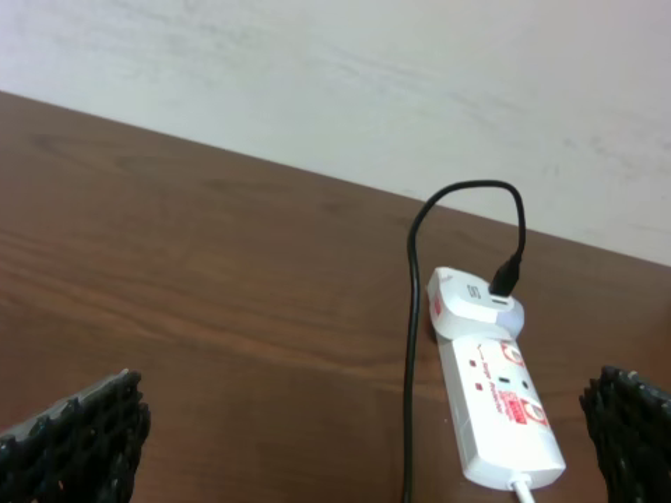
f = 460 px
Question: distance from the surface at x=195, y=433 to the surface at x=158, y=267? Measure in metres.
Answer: roughly 0.162 metres

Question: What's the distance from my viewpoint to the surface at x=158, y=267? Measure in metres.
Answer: roughly 0.380 metres

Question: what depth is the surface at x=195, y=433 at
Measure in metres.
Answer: roughly 0.264 metres

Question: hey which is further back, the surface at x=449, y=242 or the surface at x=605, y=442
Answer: the surface at x=449, y=242

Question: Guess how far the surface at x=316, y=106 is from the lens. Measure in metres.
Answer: roughly 0.576 metres

